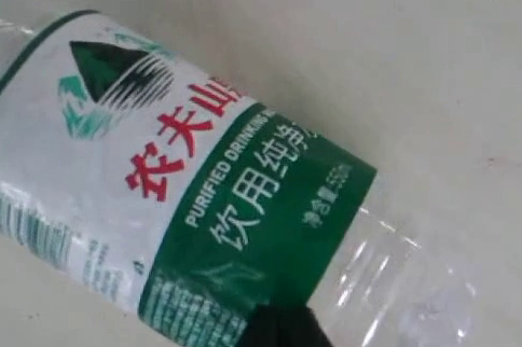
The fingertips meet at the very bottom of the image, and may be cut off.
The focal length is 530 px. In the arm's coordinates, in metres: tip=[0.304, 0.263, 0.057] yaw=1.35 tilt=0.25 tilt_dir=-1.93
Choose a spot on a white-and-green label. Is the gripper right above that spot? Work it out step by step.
White-and-green label: pixel (164, 182)
Where the gripper would land: (331, 245)
Offset right in the picture ≈ -0.032 m
Offset up in the picture ≈ 0.033 m
Picture right, in the arm's axes = (cos(yaw), sin(yaw)) = (cos(1.35), sin(1.35)) = (0.219, 0.976)
Picture up, in the arm's axes = (-sin(yaw), cos(yaw)) = (-0.976, 0.219)
Move = offset right * picture right + offset up * picture up = -0.032 * (0.219, 0.976) + 0.033 * (-0.976, 0.219) = (-0.039, -0.024) m
Goal = tip + move = (0.304, 0.263) + (-0.039, -0.024) = (0.265, 0.239) m
Distance to move = sqrt((-0.039)^2 + (-0.024)^2) = 0.046 m
Lined up (within 0.02 m)? 0.046 >= 0.02, so no
